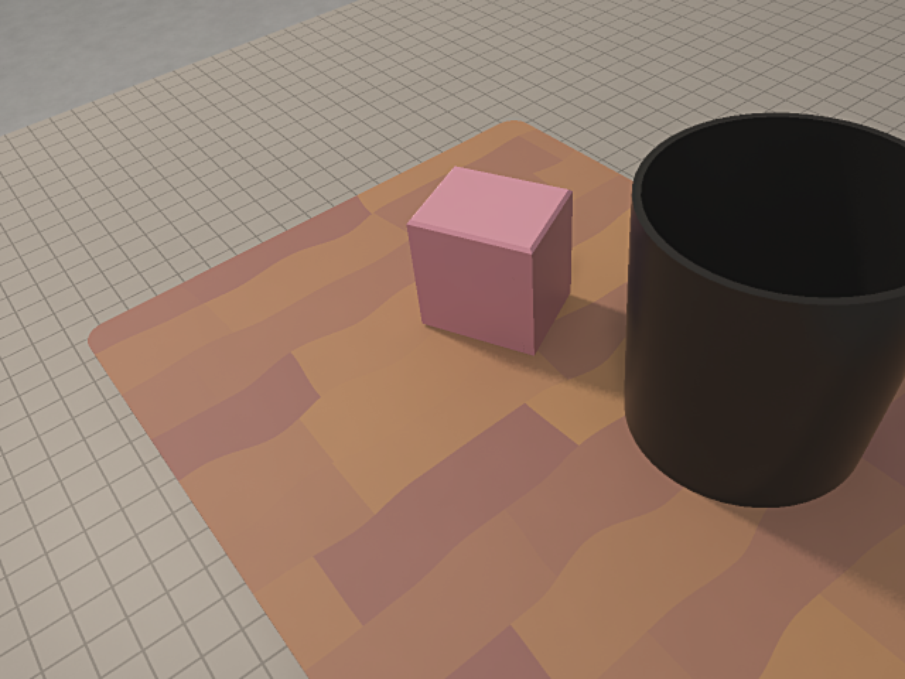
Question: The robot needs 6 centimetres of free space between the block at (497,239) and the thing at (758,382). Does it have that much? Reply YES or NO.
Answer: NO.

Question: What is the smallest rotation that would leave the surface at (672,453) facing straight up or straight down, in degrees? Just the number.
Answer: 87

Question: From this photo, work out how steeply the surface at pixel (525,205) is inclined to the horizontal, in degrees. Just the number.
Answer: 0

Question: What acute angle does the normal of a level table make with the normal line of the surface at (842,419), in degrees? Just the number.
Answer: 87

